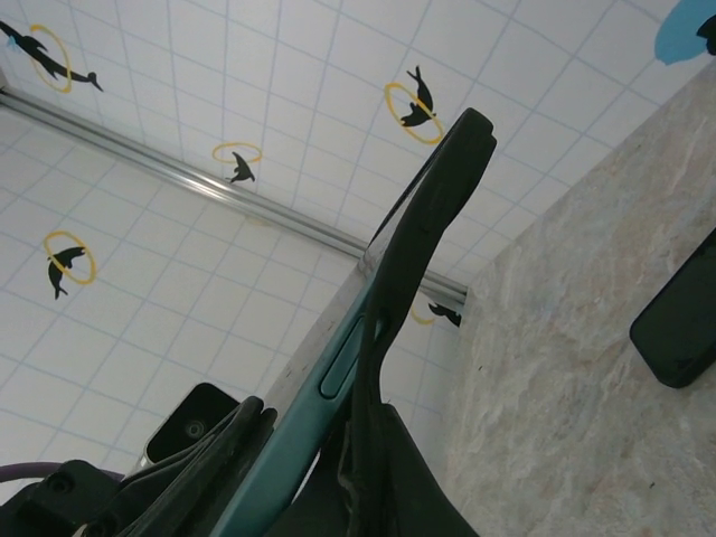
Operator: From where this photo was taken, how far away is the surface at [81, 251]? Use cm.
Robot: 73.3 centimeters
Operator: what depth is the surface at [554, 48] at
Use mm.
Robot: 474 millimeters
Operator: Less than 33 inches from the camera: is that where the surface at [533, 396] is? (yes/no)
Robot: yes
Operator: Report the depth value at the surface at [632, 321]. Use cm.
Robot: 37.7 centimeters
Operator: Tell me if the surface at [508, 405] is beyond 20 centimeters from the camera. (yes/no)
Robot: yes
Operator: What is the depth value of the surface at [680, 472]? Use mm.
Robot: 279 millimeters
